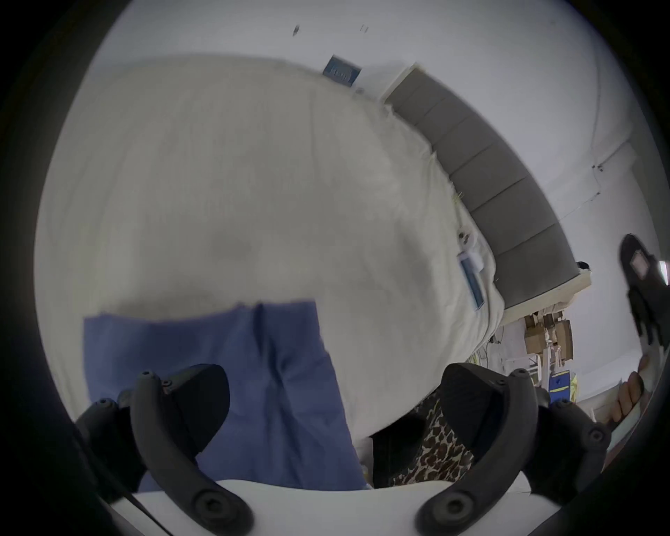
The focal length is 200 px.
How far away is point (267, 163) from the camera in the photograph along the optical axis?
0.248 metres

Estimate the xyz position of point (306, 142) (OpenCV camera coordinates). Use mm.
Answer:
(-52, -227, 307)

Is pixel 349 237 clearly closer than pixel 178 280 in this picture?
No

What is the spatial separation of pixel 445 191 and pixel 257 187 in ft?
1.854

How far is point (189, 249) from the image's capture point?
16.3cm

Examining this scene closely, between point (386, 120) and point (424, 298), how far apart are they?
677 mm

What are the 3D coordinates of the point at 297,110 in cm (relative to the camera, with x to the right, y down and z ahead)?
(-8.4, -35.1, 34.1)

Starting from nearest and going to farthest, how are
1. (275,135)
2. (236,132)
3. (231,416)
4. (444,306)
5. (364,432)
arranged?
(231,416)
(364,432)
(236,132)
(275,135)
(444,306)

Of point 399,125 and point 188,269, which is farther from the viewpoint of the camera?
point 399,125

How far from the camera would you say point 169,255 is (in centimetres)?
14.9

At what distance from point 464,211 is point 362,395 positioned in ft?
1.991

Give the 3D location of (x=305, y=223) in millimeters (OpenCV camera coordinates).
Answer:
(-39, -58, 247)

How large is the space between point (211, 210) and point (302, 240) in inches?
4.44

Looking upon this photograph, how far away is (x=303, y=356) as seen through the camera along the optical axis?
18.3cm

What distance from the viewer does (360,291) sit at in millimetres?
253

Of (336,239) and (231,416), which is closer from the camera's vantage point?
(231,416)

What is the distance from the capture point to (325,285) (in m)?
0.231

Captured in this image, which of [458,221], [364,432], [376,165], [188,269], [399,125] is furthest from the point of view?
[399,125]

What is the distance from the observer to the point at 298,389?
171 mm

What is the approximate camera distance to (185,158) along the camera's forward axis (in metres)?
0.183

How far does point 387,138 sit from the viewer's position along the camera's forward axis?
1.638 ft

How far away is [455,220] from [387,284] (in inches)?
15.76

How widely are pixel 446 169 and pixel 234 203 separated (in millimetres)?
711
